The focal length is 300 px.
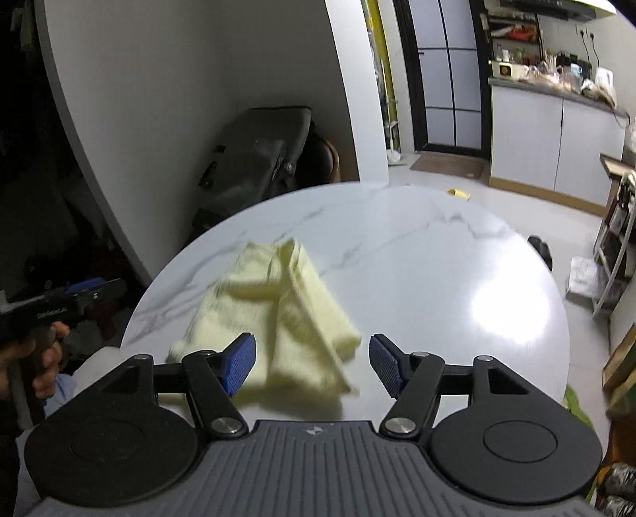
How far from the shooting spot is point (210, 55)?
32.40 inches

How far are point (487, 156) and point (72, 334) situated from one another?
10.603 ft

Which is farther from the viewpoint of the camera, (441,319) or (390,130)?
(390,130)

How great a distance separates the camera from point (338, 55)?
2.292 feet

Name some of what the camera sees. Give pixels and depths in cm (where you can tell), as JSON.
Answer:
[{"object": "pale yellow towel", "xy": [278, 310]}, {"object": "wire rack", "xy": [611, 254]}, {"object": "round white marble table", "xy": [437, 278], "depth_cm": 31.3}]

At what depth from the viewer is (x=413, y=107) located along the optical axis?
84.36 inches

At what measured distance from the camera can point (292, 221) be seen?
47.4 centimetres

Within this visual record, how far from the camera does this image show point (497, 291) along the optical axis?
278 mm

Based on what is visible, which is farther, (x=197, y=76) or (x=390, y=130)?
(x=390, y=130)

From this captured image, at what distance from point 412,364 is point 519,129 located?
78.42 inches

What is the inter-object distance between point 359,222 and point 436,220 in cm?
11.6

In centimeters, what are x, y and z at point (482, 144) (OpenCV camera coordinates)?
(139.8, -104.7, 201.1)

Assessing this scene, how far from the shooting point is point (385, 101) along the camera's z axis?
212.8 cm

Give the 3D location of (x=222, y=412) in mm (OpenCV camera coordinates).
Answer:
(-21, 33, 60)

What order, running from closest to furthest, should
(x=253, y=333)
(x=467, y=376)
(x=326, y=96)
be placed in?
(x=467, y=376) < (x=253, y=333) < (x=326, y=96)

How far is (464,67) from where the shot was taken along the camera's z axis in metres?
1.674

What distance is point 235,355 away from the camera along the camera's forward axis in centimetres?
11.1

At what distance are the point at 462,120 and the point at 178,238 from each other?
2.281m
